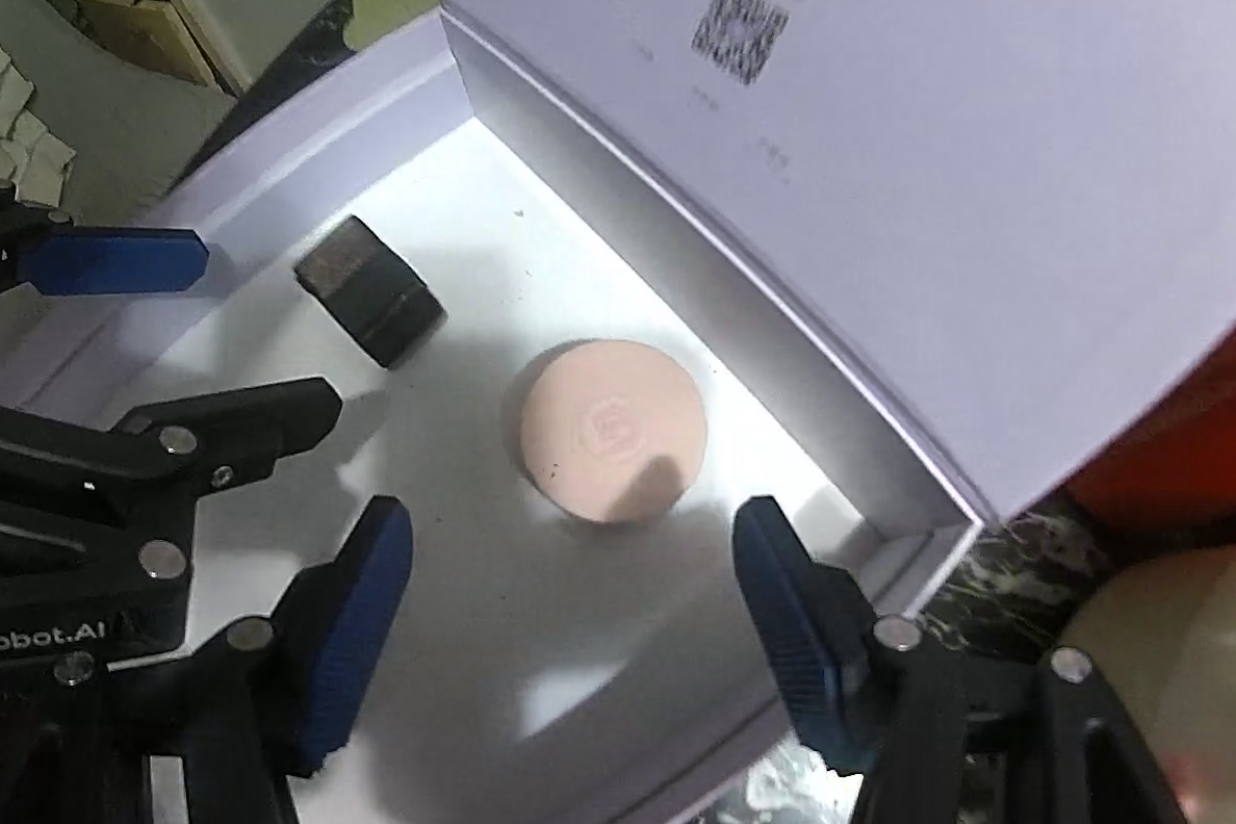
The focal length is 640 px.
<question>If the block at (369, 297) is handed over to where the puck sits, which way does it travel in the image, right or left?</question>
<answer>Right.</answer>
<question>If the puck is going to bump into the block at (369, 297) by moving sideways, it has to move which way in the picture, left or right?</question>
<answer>Left.</answer>
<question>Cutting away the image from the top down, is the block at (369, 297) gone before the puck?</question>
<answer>Yes.</answer>
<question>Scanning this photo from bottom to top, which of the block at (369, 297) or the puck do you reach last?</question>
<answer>The block.</answer>
